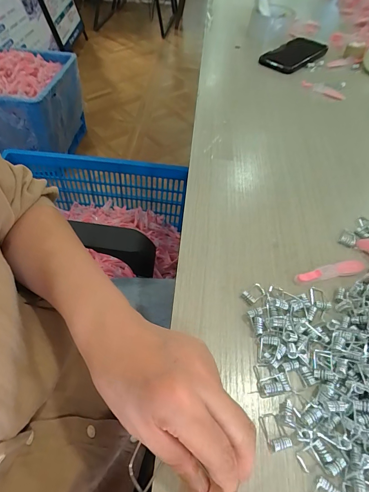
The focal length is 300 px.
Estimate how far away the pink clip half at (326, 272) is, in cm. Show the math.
Edge pixels: (295, 277), (365, 265)
Physical size ≈ 7.3 cm
Size in pixels = √((365 − 295)² + (277 − 265)²) = 71 px
Distance from the camera = focal length × physical size / size in pixels = 300 × 7.3 / 71 = 30.8 cm
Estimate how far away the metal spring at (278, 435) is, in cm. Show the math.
Edge pixels: (268, 413), (282, 451)
Physical size ≈ 3.0 cm
Size in pixels = √((282 − 268)² + (451 − 413)²) = 40 px
Distance from the camera = focal length × physical size / size in pixels = 300 × 3.0 / 40 = 22.5 cm
